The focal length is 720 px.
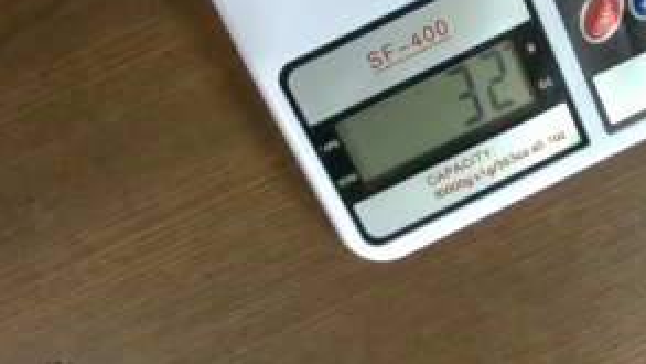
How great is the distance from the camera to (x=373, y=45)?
18.3cm

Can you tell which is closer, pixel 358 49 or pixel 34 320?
pixel 358 49

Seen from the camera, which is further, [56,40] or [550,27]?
[56,40]

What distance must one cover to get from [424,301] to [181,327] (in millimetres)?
73

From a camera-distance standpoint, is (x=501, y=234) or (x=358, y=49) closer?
(x=358, y=49)

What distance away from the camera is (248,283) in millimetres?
220

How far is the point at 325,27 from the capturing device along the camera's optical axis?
182 mm

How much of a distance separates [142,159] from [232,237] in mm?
34

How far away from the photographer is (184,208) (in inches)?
8.56

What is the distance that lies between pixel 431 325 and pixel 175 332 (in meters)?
0.077

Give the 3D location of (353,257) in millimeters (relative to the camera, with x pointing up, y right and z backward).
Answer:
(-22, 10, -216)

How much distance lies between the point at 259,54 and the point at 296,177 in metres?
0.043

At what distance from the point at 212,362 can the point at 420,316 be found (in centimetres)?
6.4

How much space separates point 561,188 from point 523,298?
3.6 centimetres

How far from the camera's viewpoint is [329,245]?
0.216 meters

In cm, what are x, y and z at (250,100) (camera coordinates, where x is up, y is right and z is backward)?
(2.3, -2.0, -21.0)

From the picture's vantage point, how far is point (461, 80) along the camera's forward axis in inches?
7.28

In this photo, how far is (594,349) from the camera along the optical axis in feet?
0.707

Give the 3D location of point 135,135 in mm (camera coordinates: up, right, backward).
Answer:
(13, -52, -215)

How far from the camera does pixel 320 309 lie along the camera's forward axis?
220 millimetres

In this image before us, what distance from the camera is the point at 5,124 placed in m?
0.217
